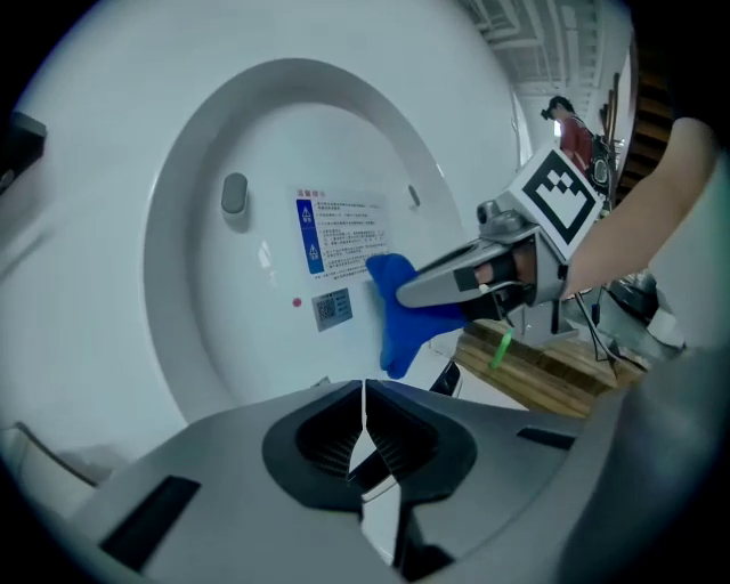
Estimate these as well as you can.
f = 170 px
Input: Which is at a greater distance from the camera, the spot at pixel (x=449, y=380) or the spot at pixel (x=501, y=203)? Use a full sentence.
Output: Measured from the camera, the farther of the spot at pixel (x=449, y=380) and the spot at pixel (x=501, y=203) is the spot at pixel (x=449, y=380).
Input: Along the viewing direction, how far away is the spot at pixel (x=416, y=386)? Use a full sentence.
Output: From the look of it, the spot at pixel (x=416, y=386) is 28.7 centimeters from the camera.
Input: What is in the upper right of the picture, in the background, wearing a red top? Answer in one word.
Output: Person
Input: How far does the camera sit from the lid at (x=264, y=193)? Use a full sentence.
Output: From where the picture was taken, the lid at (x=264, y=193) is about 13.8 centimeters away.
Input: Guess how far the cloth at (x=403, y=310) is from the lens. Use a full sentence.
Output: The estimated depth of the cloth at (x=403, y=310) from the camera is 17.3 centimeters.
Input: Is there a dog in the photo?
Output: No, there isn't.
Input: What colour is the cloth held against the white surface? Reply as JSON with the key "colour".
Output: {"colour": "blue"}
